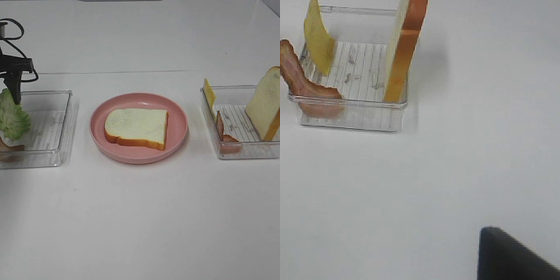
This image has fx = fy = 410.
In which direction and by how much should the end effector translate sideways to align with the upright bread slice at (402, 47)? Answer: 0.045 m right
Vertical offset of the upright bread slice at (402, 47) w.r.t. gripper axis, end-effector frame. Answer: 0.024 m up
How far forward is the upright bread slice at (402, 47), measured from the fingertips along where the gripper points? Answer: 0.340 m
